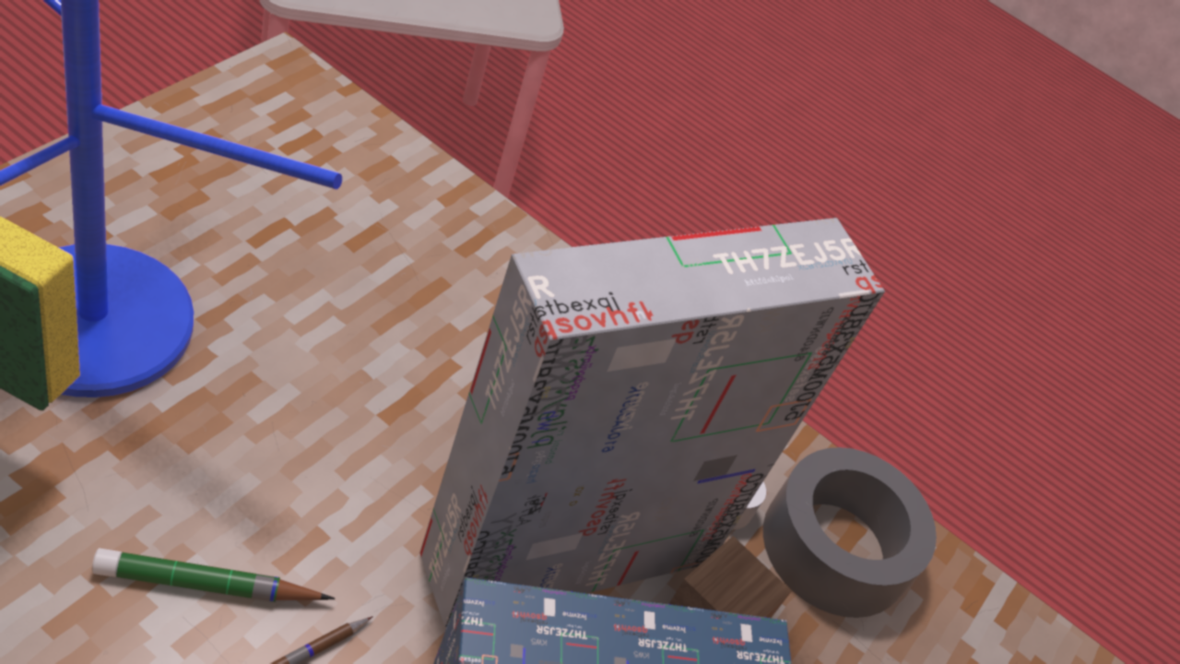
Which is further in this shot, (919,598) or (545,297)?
(919,598)

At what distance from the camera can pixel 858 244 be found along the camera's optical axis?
2.475 metres

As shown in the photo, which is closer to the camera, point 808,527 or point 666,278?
point 666,278

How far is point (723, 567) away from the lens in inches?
33.65

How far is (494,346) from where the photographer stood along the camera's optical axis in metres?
0.686

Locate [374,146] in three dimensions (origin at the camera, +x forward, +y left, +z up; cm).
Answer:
(111.0, 18.7, 16.1)

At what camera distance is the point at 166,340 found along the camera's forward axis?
90.5cm

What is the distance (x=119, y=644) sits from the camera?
2.530 ft

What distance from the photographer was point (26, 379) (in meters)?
0.745

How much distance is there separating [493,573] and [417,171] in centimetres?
43.0

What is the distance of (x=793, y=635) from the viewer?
0.898 m

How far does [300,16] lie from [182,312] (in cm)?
96.2

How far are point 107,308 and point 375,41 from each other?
1688 mm

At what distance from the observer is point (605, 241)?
2298 mm

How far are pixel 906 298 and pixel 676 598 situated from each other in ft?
5.453

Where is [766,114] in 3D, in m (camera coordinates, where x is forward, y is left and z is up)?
(2.671, -0.369, 0.454)

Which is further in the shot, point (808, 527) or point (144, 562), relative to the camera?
point (808, 527)

